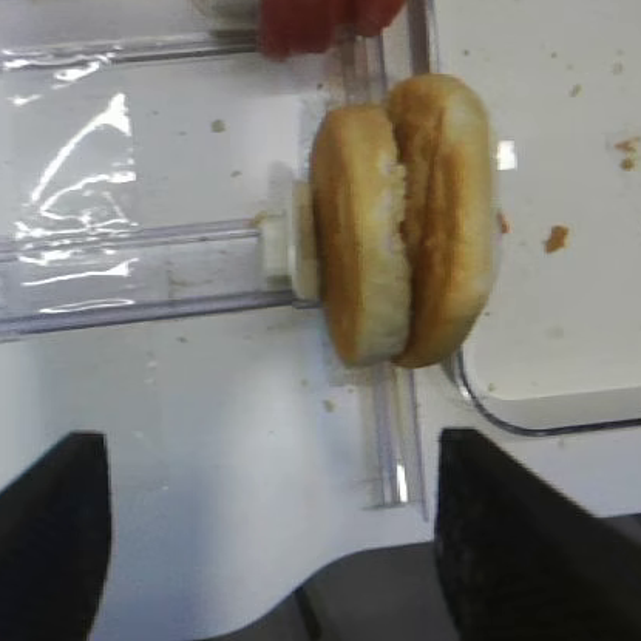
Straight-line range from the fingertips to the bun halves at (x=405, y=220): 4.8 in.
